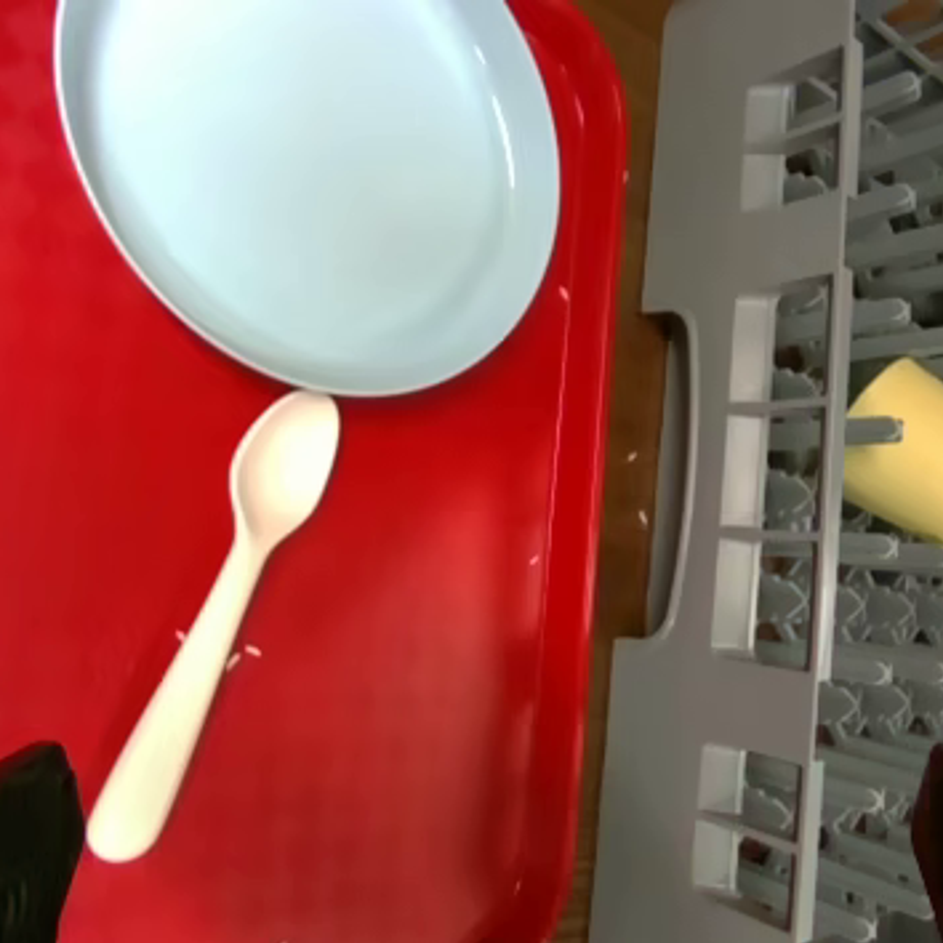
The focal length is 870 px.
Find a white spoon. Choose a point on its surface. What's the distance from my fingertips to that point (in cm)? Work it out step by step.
Where the fingertips would meet: at (497, 787), depth ≈ 9.5 cm
White spoon: at (286, 451), depth ≈ 29.2 cm
Forward = object depth - fingertip depth = 29.2 - 9.5 = 19.7 cm
Right of the fingertips ≈ -7.3 cm
Down from the fingertips ≈ -4.4 cm
Straight-line distance = √(forward² + right² + down²) = √(19.7² + (-7.3)² + (-4.4)²) = 21.5 cm
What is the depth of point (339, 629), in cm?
31.3
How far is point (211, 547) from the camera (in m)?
0.29
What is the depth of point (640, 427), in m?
0.41
